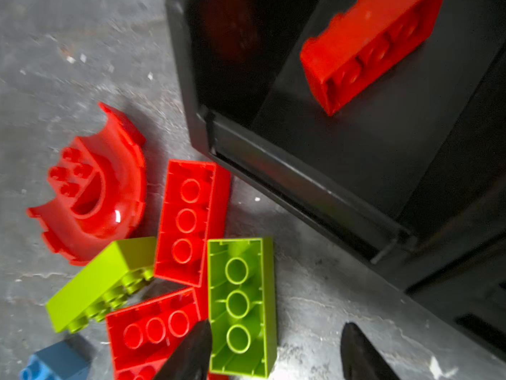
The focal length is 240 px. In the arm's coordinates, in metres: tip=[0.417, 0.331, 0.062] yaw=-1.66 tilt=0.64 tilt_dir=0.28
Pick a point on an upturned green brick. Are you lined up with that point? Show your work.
Upturned green brick: pixel (242, 303)
Where the gripper would land if lowered straight down: (295, 299)
Error right in the picture ~ -0.026 m
Error up in the picture ~ 0.001 m
Picture right, in the arm's axes = (cos(yaw), sin(yaw)) = (cos(-1.66), sin(-1.66)) = (-0.089, -0.996)
Picture up, in the arm's axes = (-sin(yaw), cos(yaw)) = (0.996, -0.089)
Move = error right * picture right + error up * picture up = -0.026 * (-0.089, -0.996) + 0.001 * (0.996, -0.089) = (0.003, 0.026) m
Goal = tip + move = (0.417, 0.331) + (0.003, 0.026) = (0.420, 0.357) m
Length of the move = sqrt(0.003**2 + 0.026**2) = 0.026 m
Lined up (within 0.02 m)? 0.026 >= 0.02, so no
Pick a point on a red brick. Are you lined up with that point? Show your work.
Red brick: pixel (367, 43)
Where the gripper would land if lowered straight down: (295, 299)
Error right in the picture ~ 0.040 m
Error up in the picture ~ 0.113 m
Picture right, in the arm's axes = (cos(yaw), sin(yaw)) = (cos(-1.66), sin(-1.66)) = (-0.089, -0.996)
Picture up, in the arm's axes = (-sin(yaw), cos(yaw)) = (0.996, -0.089)
Move = error right * picture right + error up * picture up = 0.040 * (-0.089, -0.996) + 0.113 * (0.996, -0.089) = (0.109, -0.050) m
Goal = tip + move = (0.417, 0.331) + (0.109, -0.050) = (0.526, 0.281) m
Length of the move = sqrt(0.109**2 + (-0.050)**2) = 0.120 m
Lined up (within 0.02 m)? 0.120 >= 0.02, so no
